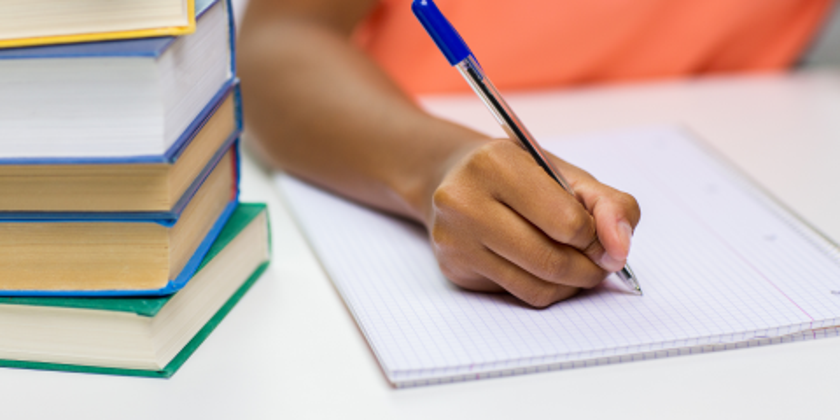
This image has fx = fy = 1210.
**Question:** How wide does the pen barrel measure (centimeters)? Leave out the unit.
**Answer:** 0.7

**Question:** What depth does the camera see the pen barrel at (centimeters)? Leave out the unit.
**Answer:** 47.6

